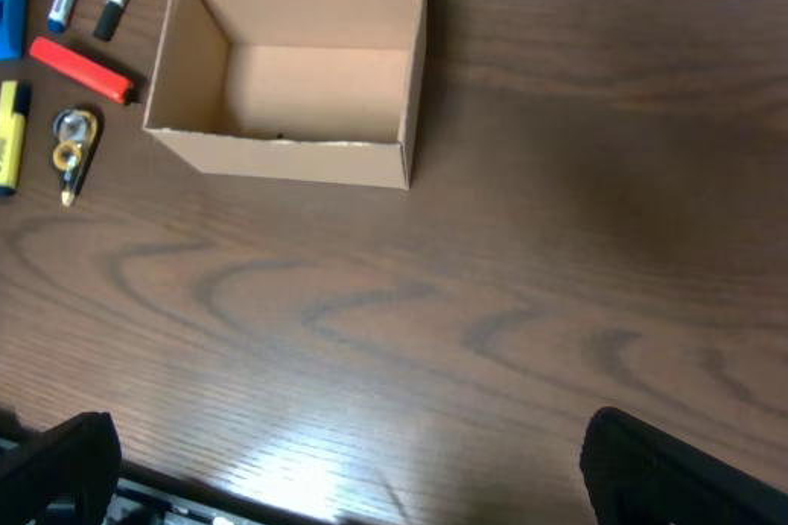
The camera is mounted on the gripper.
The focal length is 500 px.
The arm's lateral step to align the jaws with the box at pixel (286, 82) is 0.057 m to the left.
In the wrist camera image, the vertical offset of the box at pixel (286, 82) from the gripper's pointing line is 0.036 m up.
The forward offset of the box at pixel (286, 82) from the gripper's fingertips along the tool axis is 0.410 m.
